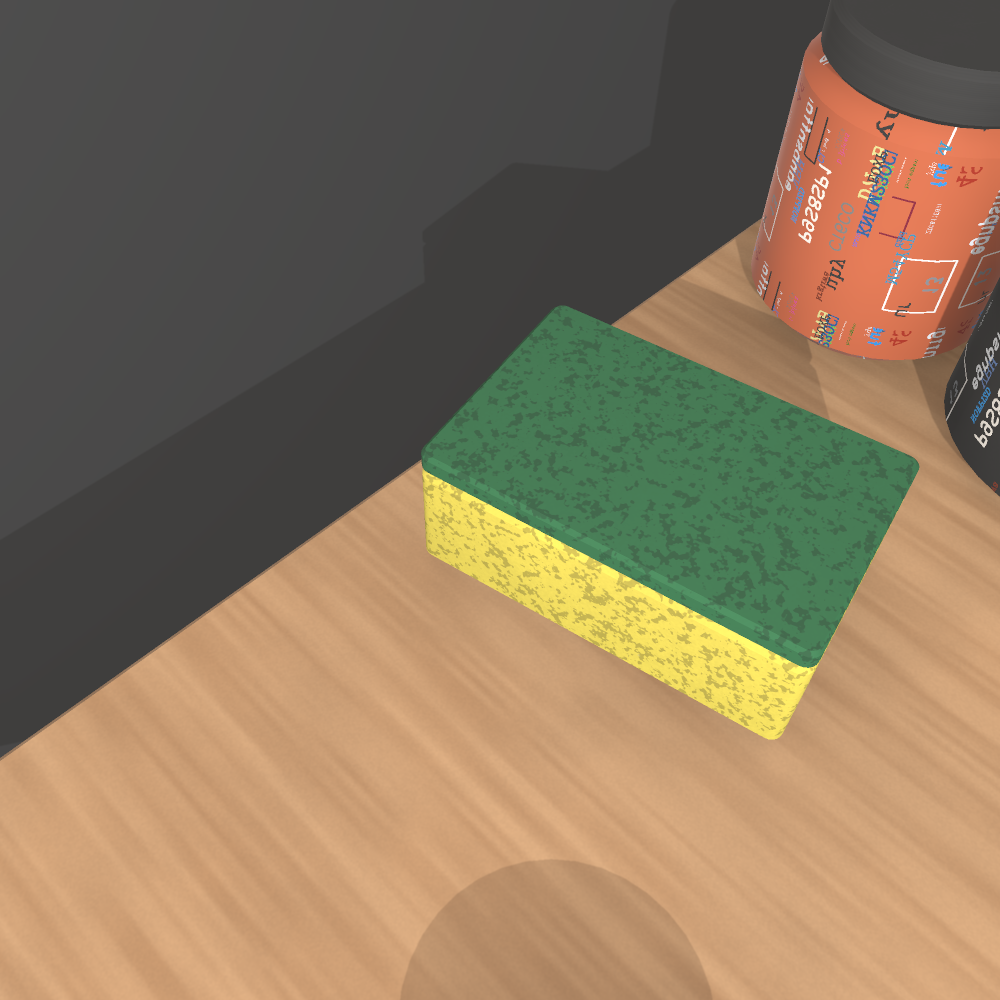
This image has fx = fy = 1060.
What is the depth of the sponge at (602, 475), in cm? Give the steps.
Physical size ≈ 9.9 cm
Edge pixels: (464, 403), (849, 603)
Size in the image = √((849 − 464)² + (603 − 403)²) = 434 px
Depth = focal length × physical size / size in the image = 1060 × 9.9 / 434 = 24.2 cm
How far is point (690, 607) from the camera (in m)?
0.22
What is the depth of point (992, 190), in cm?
27.0
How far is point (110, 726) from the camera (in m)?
0.24
